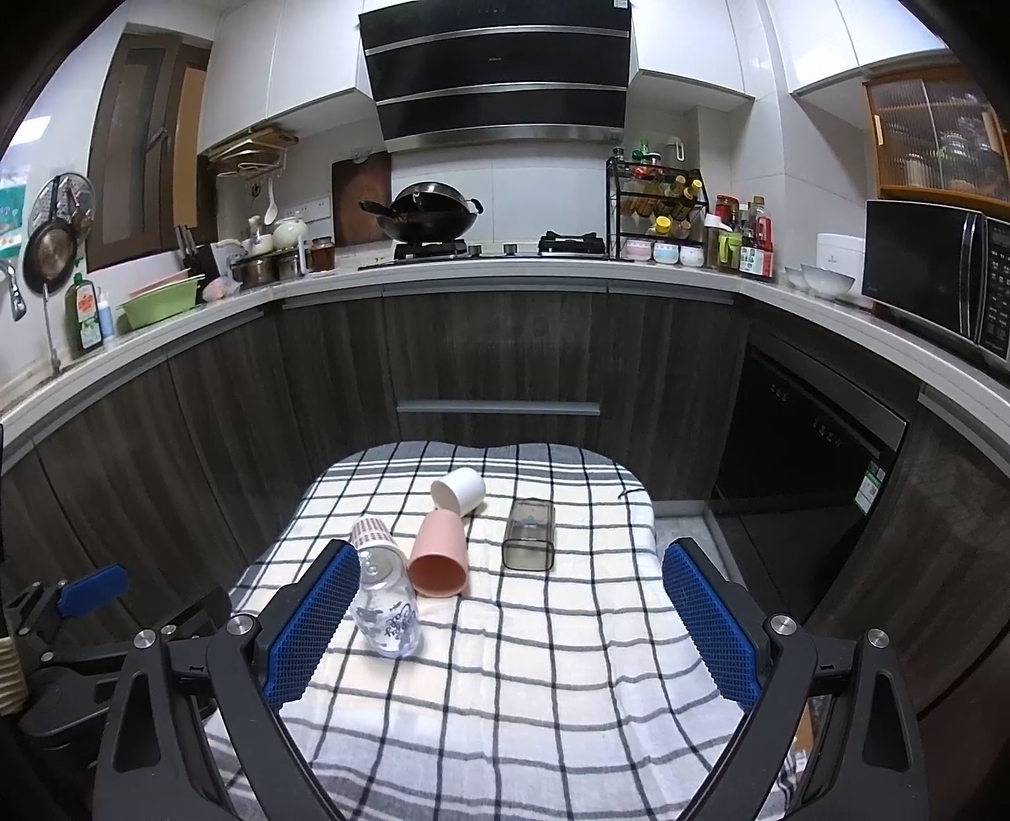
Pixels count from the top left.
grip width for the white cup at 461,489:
0.079 metres
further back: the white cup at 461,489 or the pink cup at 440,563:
the white cup
